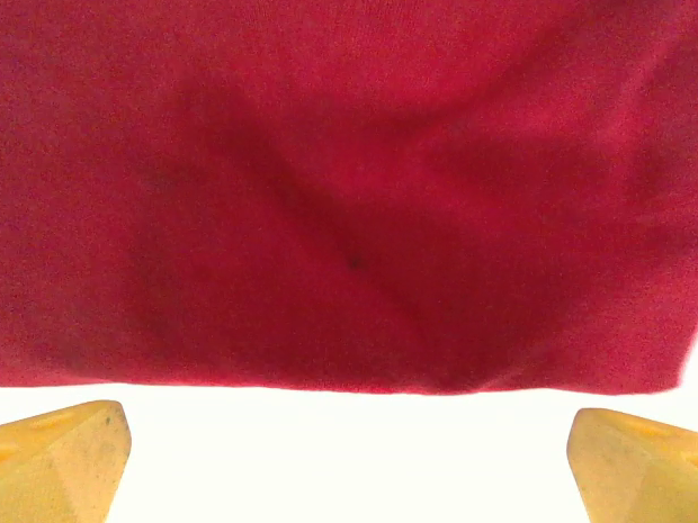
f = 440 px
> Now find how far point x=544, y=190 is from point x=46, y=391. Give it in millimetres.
Approx. 185 mm.
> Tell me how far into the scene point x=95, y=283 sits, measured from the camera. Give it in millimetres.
Approx. 144 mm.
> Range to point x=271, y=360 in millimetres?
Approx. 144 mm.
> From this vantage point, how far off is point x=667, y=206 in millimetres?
Approx. 141 mm.
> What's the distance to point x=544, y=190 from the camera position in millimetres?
Approx. 141 mm.
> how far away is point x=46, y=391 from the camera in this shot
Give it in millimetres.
Approx. 156 mm.
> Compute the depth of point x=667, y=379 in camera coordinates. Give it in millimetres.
Approx. 144 mm.
